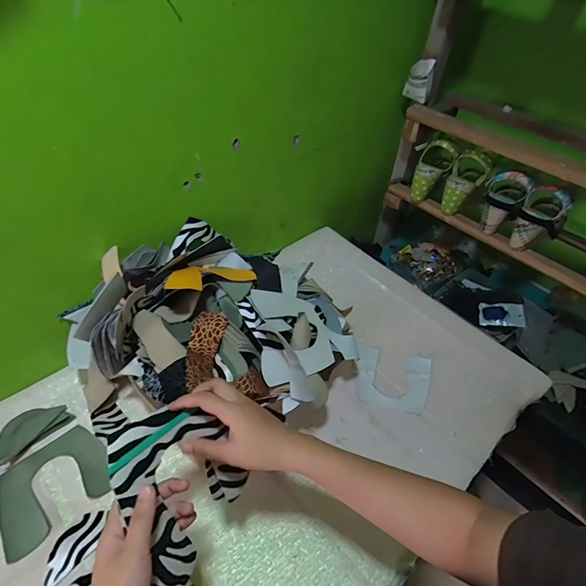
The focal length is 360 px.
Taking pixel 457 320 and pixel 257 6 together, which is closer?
pixel 257 6

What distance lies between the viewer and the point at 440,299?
92.9cm

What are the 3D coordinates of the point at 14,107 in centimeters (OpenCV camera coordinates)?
(-31.7, -21.1, 40.9)

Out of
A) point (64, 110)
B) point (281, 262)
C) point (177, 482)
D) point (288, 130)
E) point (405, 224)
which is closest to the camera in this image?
point (177, 482)

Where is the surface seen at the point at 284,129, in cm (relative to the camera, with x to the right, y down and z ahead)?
(-1.7, -31.6, 69.5)

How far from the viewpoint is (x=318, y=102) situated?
28.52 inches

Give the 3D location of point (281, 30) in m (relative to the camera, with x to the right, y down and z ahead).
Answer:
(-0.018, -0.421, 0.576)

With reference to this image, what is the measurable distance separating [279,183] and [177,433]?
0.553 m

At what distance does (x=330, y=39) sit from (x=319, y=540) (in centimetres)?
82.7

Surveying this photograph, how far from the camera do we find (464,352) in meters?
0.719

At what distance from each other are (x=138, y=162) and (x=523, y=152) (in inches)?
27.39

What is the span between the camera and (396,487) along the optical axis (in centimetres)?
35.9

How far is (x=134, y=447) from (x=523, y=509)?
136.0cm

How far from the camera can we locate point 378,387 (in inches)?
26.50

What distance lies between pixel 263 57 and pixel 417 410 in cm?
64.8

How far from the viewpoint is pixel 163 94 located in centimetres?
50.9

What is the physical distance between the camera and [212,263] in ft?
2.087

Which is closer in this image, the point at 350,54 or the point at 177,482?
the point at 177,482

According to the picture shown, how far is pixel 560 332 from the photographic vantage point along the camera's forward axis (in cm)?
87.5

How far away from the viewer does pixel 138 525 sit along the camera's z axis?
296 mm

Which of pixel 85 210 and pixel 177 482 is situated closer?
pixel 177 482

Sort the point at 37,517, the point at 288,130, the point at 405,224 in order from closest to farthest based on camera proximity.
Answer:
the point at 37,517, the point at 288,130, the point at 405,224

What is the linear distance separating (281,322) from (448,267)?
0.634 meters
